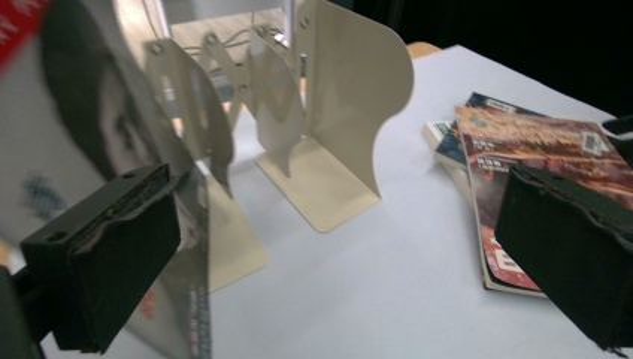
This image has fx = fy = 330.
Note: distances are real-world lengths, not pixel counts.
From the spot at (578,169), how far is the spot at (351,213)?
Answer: About 267 millimeters.
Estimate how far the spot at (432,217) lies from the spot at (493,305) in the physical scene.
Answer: About 100 millimeters.
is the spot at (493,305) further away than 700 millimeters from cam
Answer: No.
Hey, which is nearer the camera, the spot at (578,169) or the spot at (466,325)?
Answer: The spot at (466,325).
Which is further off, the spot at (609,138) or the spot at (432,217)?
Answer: The spot at (609,138).
